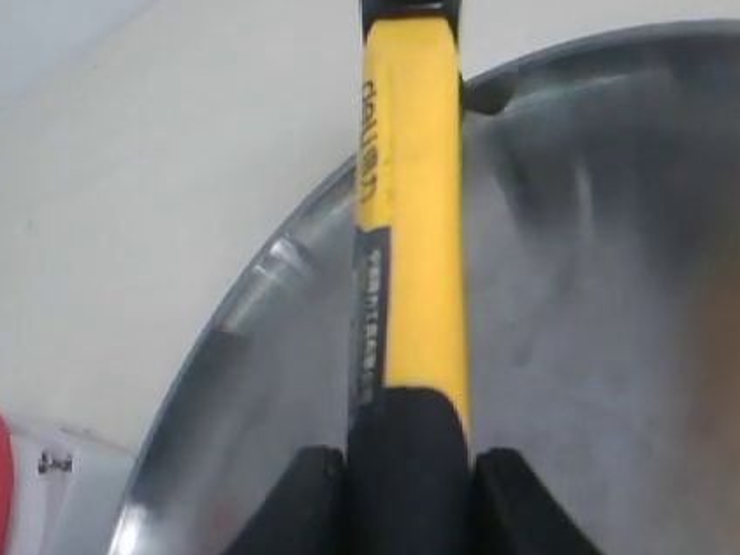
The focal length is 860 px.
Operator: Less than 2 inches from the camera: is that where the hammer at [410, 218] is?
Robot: No.
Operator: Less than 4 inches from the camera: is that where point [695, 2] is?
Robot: No.
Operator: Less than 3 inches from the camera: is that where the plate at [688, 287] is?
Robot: No.
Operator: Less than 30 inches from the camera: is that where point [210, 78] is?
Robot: Yes.
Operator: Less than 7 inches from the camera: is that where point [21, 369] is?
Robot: No.
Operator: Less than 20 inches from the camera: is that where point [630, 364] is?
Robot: Yes.
